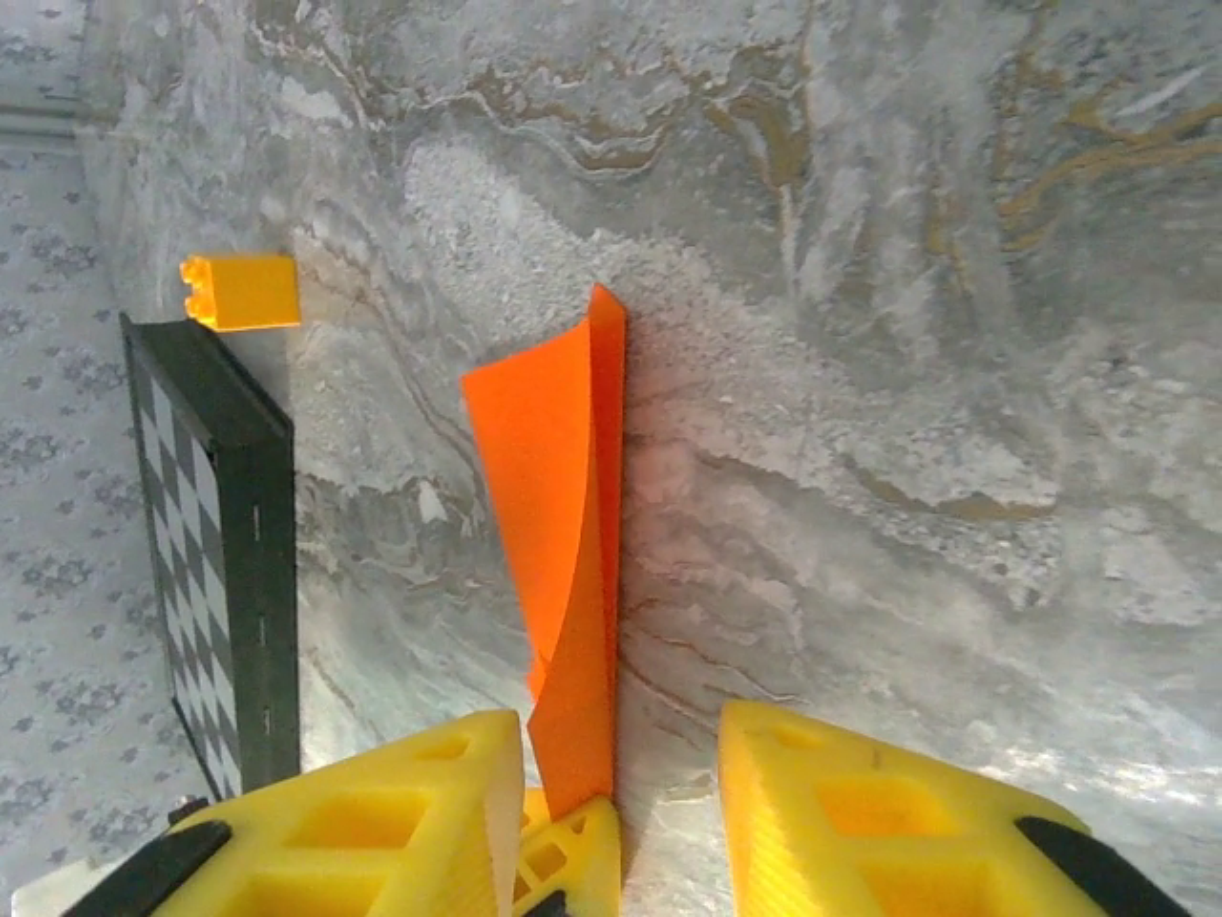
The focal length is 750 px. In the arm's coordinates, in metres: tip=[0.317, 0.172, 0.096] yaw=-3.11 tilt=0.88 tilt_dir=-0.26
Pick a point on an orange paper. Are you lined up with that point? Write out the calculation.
Orange paper: at (545, 405)
Where the gripper would land if lowered vertically: (934, 575)
Error right in the image ≈ -0.104 m
Error up in the image ≈ 0.024 m
Image right, in the arm's axes = (cos(yaw), sin(yaw)) = (cos(-3.11), sin(-3.11)) = (-1.000, -0.032)
Image up, in the arm's axes = (-sin(yaw), cos(yaw)) = (0.032, -1.000)
Move = error right × image right + error up × image up = -0.104 × (-1.000, -0.032) + 0.024 × (0.032, -1.000) = (0.105, -0.021) m
Target = tip + move = (0.317, 0.172) + (0.105, -0.021) = (0.422, 0.151) m
Length of the move = √(0.105² + (-0.021)²) = 0.107 m
Lined up (within 0.02 m)? 0.107 ≥ 0.02, so no
